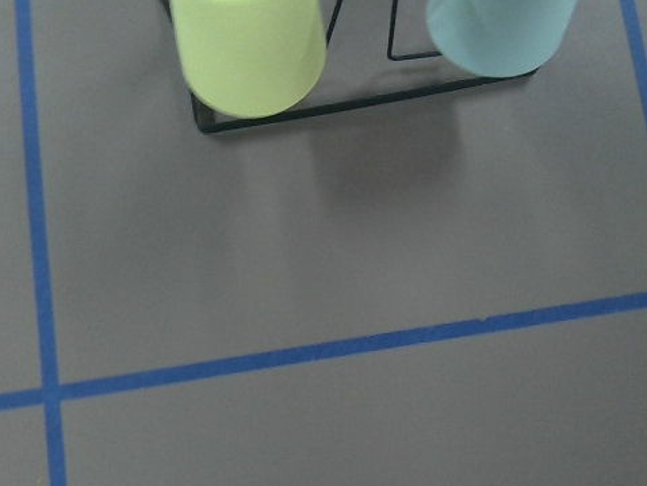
1. I need to know if the spot at pixel column 177, row 393 is closer than 30 cm to the camera.
no
2. Work out how far the spot at pixel column 201, row 301 is from the spot at pixel column 613, row 88. I need it in centimeters.
30.4 cm
3. Tell me the distance from the viewpoint to the spot at pixel column 201, row 301. I need it in centimeters.
39.6 cm
4. What's the depth to the spot at pixel column 133, row 391 in centimeters?
38.9 cm
5. In the actual world, the spot at pixel column 244, row 367 is how far from the spot at pixel column 133, row 391 in centimeters?
6.9 cm
6. Estimate how far from the lens the spot at pixel column 221, row 241 is. I need it in centimeters.
40.1 cm
